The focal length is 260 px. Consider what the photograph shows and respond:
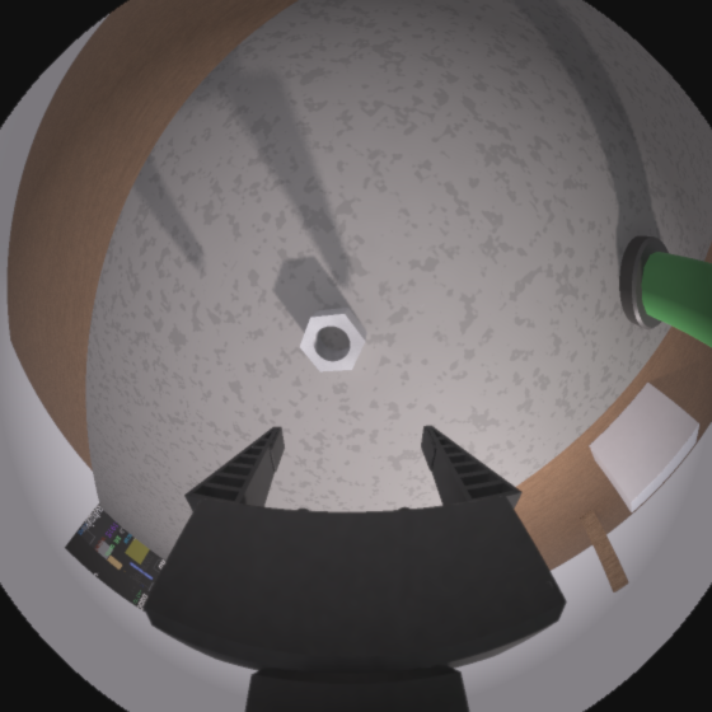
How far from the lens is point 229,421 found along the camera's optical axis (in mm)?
234

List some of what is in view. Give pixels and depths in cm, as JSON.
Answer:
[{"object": "nut", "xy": [329, 355], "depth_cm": 18.4}]

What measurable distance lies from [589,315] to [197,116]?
375 mm

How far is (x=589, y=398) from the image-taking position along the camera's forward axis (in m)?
0.189

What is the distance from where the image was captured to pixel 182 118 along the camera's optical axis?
0.409ft

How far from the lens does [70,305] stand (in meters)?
1.182

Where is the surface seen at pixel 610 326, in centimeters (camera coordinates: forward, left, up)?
(16.0, -23.6, 2.8)

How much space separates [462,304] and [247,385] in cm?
18.6

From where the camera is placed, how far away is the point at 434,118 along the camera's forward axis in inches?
4.82

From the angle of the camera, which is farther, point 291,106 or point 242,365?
point 242,365

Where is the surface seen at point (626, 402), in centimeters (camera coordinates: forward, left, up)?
(106.8, -181.0, -31.1)

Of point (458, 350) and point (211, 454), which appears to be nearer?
point (458, 350)

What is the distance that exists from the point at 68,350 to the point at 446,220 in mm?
2971

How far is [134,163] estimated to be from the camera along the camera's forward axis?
0.800 meters

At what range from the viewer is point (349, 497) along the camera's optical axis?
10.21 inches

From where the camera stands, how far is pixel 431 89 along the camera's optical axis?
0.366 ft

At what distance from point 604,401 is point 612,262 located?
0.475 feet

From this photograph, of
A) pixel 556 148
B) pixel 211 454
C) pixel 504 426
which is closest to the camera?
pixel 556 148
